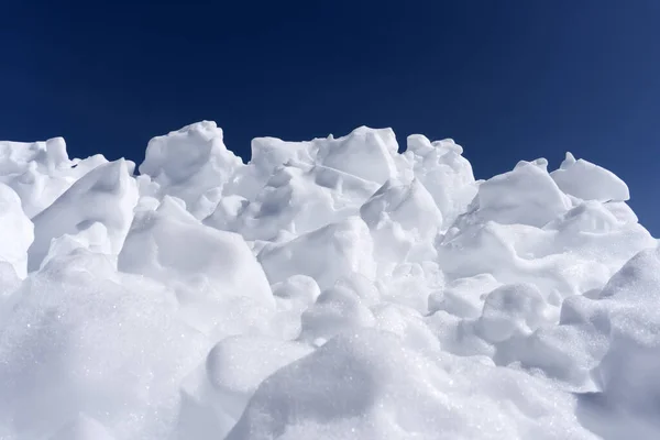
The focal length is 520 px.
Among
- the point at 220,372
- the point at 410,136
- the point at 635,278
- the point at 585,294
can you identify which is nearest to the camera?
the point at 220,372

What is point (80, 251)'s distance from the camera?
3.32m

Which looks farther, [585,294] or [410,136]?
[410,136]

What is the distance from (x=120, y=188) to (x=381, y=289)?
3.43 meters

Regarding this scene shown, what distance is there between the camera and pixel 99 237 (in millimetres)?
5785

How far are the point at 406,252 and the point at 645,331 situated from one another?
3.61m

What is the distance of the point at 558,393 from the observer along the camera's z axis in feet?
7.45

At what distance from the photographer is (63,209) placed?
5.81m

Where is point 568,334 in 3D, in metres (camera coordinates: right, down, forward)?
(1.31, 0.63, 2.84)

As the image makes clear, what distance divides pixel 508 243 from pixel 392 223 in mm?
1307

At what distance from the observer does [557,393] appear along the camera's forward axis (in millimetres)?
2258

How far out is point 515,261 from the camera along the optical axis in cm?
525

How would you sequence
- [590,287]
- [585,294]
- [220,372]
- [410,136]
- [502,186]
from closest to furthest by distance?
[220,372] < [585,294] < [590,287] < [502,186] < [410,136]

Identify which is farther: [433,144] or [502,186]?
[433,144]

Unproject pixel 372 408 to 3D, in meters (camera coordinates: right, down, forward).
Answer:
(0.14, 0.64, 1.76)

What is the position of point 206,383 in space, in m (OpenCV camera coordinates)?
(-0.52, 0.69, 2.18)

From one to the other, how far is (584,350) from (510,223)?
4506 mm

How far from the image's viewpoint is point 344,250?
5000mm

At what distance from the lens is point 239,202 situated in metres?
8.24

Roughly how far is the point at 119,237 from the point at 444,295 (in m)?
3.95

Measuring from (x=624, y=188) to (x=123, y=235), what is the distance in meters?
7.06

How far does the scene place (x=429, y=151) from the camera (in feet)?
39.5

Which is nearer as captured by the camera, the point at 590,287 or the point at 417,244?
the point at 590,287
